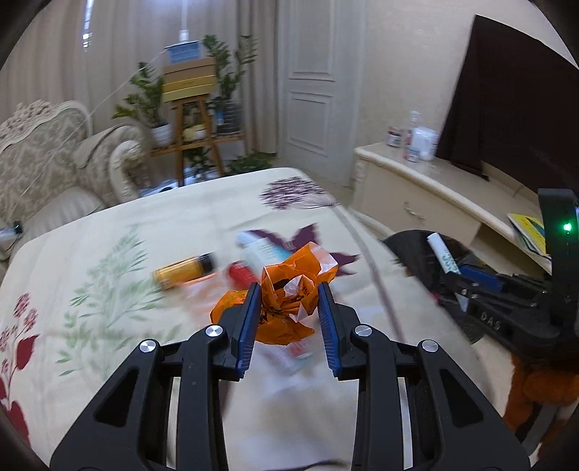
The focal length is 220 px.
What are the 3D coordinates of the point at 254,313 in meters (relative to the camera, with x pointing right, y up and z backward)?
(-0.016, -0.036, -0.097)

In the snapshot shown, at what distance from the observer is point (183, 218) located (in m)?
0.32

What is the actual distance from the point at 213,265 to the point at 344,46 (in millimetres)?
1747

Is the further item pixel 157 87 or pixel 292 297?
pixel 157 87

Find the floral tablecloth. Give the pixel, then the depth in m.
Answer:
(144,217), 0.323 m

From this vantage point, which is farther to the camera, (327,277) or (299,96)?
(299,96)

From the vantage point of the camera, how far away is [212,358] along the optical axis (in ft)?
0.22

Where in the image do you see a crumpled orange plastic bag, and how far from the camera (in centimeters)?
(293, 290), 12.3 centimeters

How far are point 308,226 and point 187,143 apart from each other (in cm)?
117.1

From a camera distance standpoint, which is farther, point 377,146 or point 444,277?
point 377,146

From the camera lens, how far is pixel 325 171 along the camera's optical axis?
74.57 inches

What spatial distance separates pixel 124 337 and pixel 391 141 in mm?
1286

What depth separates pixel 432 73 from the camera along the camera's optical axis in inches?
33.89

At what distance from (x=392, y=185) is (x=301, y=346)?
0.93m

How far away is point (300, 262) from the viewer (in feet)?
0.46

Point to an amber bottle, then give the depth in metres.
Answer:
(182, 272), 0.216 metres

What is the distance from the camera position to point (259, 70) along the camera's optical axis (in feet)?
5.43

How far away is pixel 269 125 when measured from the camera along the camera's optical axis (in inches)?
79.68

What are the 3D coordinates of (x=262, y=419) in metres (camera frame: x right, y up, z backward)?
(-0.021, -0.141, -0.126)

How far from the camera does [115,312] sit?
0.18m
